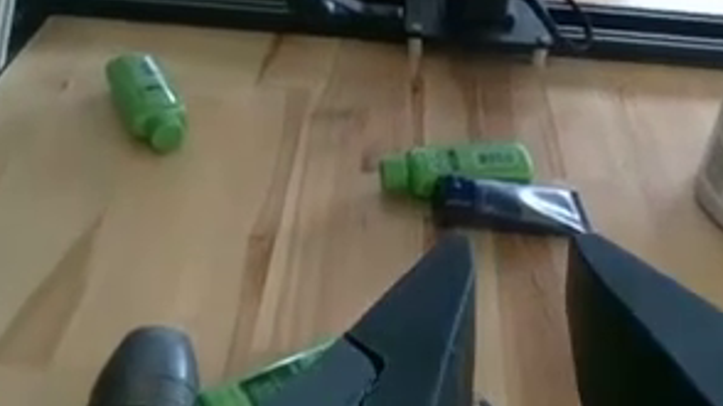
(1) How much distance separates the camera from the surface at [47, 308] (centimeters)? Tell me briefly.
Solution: Along the camera's viewing axis, the surface at [47, 308] is 44.3 centimeters out.
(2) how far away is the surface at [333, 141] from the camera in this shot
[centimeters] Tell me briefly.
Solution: The depth of the surface at [333, 141] is 56.3 centimeters.
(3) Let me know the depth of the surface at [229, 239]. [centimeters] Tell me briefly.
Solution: Relative to the camera, the surface at [229, 239] sits at a depth of 48.5 centimeters.
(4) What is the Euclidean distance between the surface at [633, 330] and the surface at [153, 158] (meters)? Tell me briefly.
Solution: The surface at [153, 158] lies at a distance from the surface at [633, 330] of about 0.493 meters.
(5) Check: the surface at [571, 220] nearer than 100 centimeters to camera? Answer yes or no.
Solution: Yes.
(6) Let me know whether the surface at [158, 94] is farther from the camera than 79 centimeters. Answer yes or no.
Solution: No.
